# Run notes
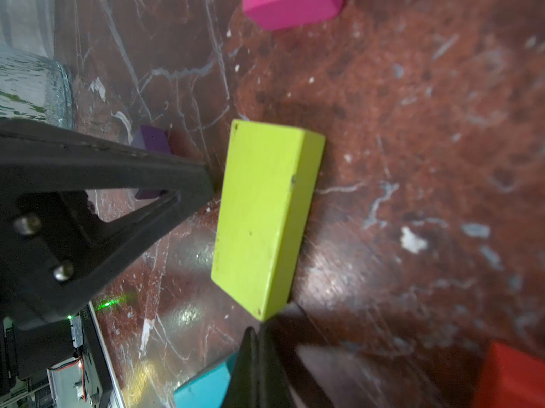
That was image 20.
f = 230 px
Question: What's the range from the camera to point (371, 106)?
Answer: 66 mm

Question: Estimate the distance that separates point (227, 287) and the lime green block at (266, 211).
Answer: 35 mm

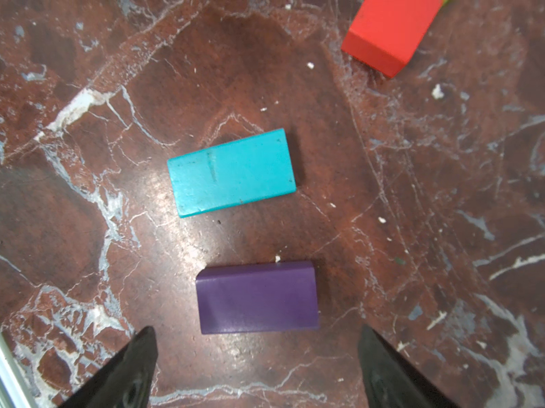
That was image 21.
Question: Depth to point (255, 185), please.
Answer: 112 mm

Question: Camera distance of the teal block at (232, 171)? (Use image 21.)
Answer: 112 mm

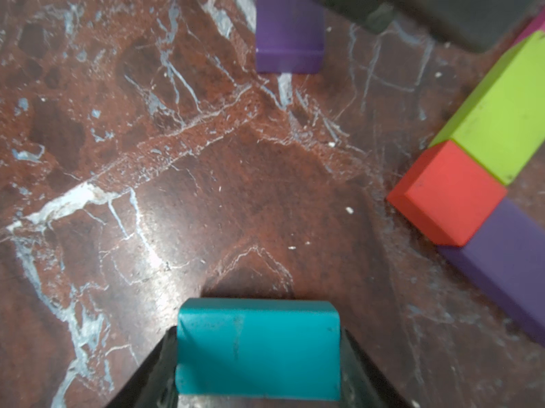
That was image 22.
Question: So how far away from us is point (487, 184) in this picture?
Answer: 100 mm

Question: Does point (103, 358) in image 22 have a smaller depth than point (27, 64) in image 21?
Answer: Yes

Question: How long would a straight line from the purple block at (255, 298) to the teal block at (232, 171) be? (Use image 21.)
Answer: 60 mm

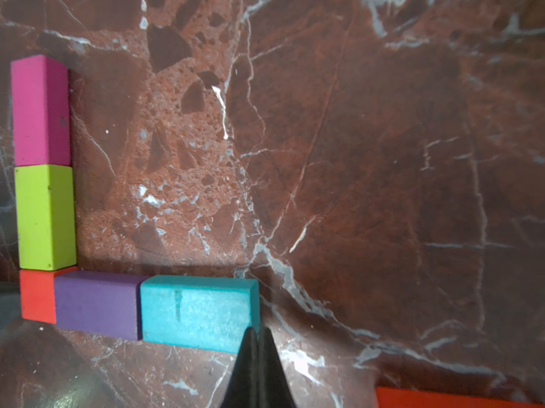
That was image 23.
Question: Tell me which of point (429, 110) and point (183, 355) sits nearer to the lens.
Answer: Point (429, 110)

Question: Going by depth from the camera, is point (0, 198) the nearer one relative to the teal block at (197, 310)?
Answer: No

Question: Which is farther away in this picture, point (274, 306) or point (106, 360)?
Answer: Point (106, 360)

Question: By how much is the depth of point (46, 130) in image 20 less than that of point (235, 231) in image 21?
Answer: 45 mm

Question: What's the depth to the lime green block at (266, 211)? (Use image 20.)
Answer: 72 mm

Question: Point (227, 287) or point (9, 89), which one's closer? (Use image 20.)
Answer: Point (227, 287)

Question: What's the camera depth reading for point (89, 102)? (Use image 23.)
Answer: 136 mm

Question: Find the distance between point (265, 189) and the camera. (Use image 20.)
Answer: 72 mm

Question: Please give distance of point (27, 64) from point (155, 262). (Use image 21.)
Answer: 133 mm

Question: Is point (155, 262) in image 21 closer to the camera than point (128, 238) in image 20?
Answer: No

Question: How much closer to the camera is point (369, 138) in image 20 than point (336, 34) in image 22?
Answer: 51 mm

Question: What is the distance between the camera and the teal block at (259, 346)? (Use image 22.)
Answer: 84 mm

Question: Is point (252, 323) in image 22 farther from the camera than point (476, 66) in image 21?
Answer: No

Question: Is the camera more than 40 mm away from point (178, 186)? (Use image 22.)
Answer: Yes

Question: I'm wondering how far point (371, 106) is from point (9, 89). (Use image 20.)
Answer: 428 mm

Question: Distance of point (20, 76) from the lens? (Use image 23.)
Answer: 128 mm

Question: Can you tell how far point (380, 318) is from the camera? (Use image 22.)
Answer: 108 mm

